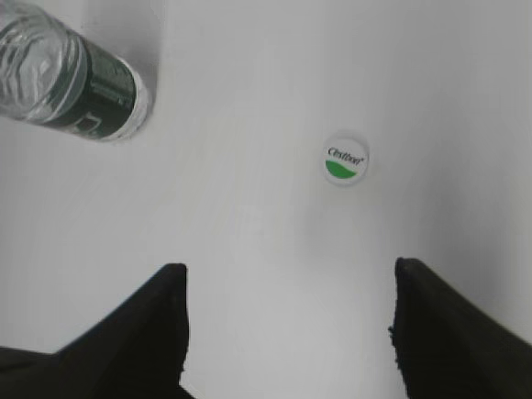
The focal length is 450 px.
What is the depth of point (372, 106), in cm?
29.4
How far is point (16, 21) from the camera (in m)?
0.196
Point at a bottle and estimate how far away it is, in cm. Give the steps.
Pixel: (64, 84)
Endpoints: (55, 127), (79, 36)
Span in pixels = sqrt((79 - 55)^2 + (127 - 36)^2) = 94 px
Real span ≈ 5.0 cm
Depth = focal length * real span / span in pixels = 450 * 5.0 / 94 = 23.9 cm
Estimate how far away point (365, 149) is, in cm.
29.5
